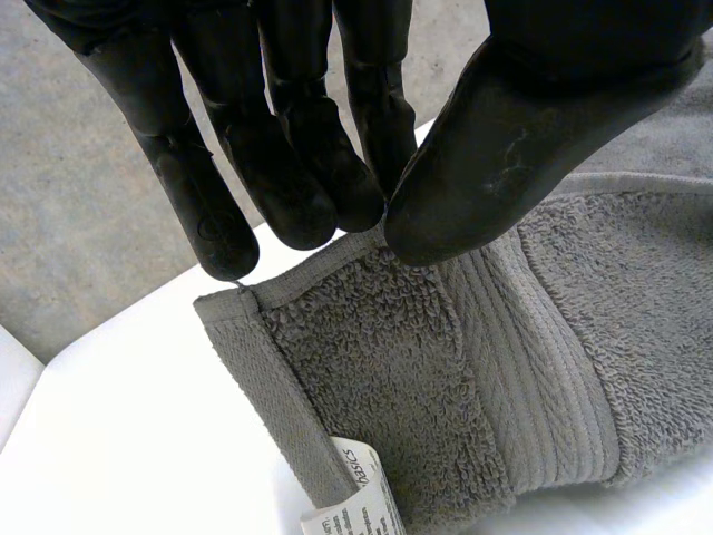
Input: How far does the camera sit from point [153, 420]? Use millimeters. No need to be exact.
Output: Approx. 405 millimeters.
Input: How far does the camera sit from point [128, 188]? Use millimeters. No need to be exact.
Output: Approx. 619 millimeters.
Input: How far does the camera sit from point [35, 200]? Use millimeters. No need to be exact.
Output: Approx. 579 millimeters.
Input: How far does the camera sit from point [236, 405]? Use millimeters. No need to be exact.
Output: Approx. 380 millimeters.
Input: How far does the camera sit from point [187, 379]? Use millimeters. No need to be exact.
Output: Approx. 440 millimeters.
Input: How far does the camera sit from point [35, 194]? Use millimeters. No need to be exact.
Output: Approx. 577 millimeters.
